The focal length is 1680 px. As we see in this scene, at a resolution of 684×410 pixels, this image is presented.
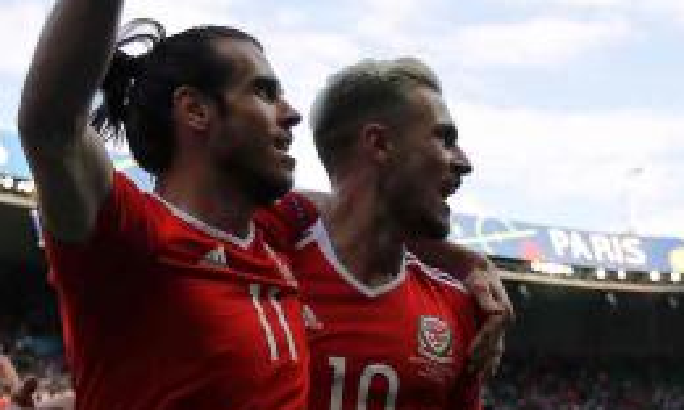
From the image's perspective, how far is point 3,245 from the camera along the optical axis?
57237 millimetres

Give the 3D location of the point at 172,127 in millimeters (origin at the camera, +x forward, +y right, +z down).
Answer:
(3964, -398, -182)

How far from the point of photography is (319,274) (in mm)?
4728

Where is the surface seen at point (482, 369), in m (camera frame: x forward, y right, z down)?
(4.90, 0.41, 0.48)

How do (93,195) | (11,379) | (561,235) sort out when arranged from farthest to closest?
(561,235), (11,379), (93,195)

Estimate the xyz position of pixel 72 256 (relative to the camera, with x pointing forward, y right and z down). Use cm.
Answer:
(354, -57, 11)

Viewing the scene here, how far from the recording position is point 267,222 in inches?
186

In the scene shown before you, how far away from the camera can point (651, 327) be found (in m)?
70.9

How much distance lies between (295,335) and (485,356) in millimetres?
1040

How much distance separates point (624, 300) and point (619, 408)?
4993mm

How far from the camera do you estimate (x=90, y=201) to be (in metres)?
3.41

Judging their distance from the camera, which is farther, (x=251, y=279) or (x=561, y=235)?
(x=561, y=235)

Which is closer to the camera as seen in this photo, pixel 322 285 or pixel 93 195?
pixel 93 195

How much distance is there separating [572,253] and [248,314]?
60245mm

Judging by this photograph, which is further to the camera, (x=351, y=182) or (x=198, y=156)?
(x=351, y=182)

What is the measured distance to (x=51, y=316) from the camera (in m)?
59.9

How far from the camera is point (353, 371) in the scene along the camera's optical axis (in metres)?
4.57

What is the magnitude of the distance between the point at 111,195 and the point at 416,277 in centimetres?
161

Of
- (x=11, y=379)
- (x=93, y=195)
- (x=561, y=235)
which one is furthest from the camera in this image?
(x=561, y=235)

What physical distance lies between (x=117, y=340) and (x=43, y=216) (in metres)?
0.37

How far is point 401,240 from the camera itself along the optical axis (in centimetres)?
485

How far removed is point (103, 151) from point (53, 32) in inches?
17.4

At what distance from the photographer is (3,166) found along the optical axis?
49722 millimetres
